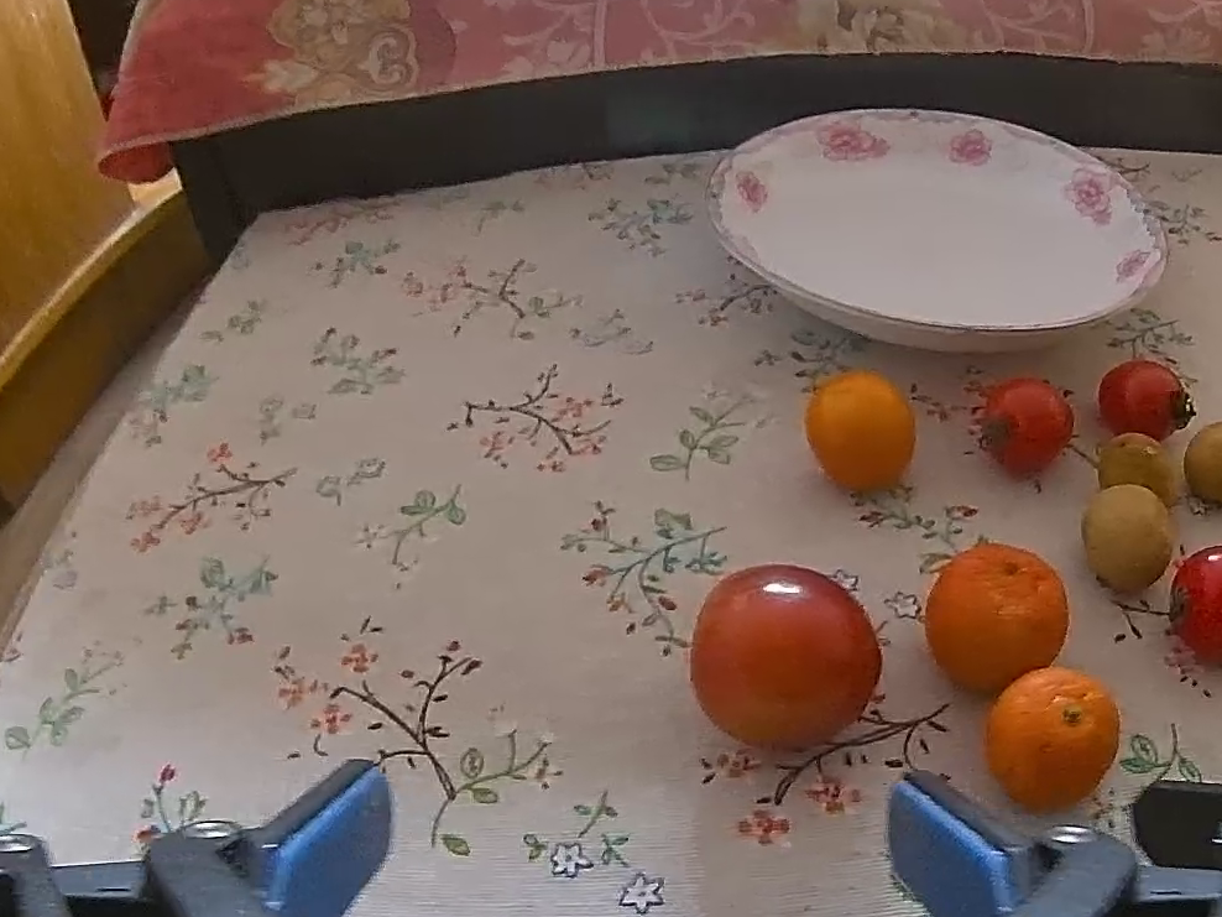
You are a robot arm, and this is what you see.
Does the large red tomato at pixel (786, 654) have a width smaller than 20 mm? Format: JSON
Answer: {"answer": false}
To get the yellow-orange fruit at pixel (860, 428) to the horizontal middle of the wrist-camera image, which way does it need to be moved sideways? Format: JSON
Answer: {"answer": "left"}
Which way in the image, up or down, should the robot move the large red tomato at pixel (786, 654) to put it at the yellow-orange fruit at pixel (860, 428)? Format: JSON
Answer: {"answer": "up"}
